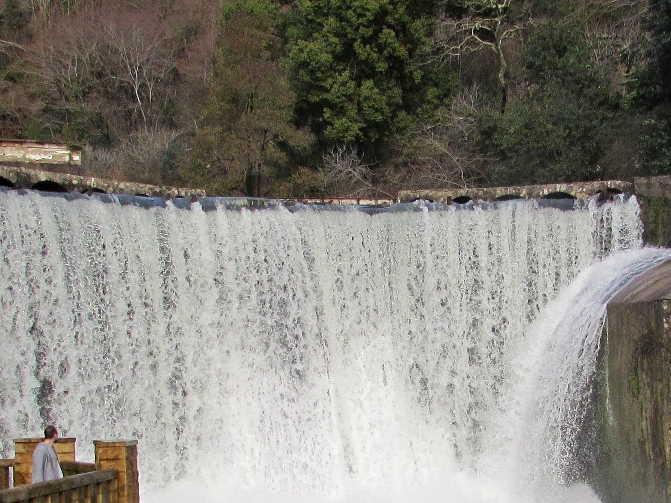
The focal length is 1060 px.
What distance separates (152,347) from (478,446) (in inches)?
218

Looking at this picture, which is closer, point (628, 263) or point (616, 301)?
point (616, 301)

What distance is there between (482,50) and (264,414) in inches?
812

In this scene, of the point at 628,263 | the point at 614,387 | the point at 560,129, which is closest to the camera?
the point at 614,387

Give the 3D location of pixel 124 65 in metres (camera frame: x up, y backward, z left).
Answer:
(6.59, -39.84, 7.58)

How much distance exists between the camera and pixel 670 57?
27.6 meters

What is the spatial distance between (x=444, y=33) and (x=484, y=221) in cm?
1630

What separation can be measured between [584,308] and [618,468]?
287cm

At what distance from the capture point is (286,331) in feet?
59.0

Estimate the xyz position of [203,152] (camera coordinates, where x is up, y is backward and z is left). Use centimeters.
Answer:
(290, -3269, 393)

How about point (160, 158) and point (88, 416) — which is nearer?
point (88, 416)

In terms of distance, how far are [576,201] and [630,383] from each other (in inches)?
234

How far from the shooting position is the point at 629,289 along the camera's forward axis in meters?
15.1

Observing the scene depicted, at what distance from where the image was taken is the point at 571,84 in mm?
31237

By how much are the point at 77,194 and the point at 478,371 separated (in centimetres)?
718

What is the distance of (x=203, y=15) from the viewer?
44.6 meters

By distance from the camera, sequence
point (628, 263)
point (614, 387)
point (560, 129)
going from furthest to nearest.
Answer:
1. point (560, 129)
2. point (628, 263)
3. point (614, 387)

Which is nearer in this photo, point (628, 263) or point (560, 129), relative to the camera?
point (628, 263)

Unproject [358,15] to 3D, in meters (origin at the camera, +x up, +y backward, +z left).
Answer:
(6.74, -31.88, -0.70)

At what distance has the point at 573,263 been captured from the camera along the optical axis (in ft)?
59.6

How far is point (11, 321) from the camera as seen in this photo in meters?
16.0

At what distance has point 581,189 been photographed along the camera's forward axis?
21100mm

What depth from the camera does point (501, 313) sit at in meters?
18.0
